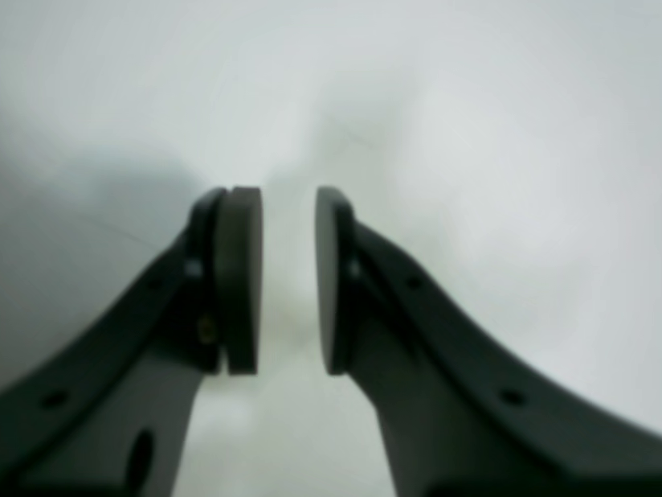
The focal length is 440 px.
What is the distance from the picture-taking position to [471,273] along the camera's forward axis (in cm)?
18.9

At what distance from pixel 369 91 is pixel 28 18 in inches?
5.86

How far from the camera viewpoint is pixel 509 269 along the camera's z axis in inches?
7.57

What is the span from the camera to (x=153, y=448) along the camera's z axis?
0.075 m

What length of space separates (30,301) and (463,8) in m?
0.223

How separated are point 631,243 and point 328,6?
167 millimetres

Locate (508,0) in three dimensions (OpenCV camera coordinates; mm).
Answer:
(81, -115, 211)

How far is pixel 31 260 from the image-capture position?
16.0cm

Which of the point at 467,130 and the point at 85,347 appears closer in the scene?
the point at 85,347

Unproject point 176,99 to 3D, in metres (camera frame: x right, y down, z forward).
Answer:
(-0.065, -0.063, 0.178)

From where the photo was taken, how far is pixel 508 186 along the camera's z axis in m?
0.197

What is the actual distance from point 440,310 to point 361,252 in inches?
0.84

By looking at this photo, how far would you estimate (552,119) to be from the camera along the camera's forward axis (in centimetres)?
20.5

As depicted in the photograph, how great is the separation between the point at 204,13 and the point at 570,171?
0.174 metres

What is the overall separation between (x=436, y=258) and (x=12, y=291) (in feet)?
0.552

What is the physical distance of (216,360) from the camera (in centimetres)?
10.0

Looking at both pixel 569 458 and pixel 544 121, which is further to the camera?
pixel 544 121

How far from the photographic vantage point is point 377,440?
173mm

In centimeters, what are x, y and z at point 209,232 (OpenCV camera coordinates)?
(-2.5, -0.3, 8.7)

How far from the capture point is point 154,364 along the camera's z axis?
7.1cm

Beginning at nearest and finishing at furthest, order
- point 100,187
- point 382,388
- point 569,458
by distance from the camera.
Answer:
point 569,458 → point 382,388 → point 100,187

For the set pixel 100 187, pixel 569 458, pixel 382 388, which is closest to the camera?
pixel 569 458

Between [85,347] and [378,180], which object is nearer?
[85,347]
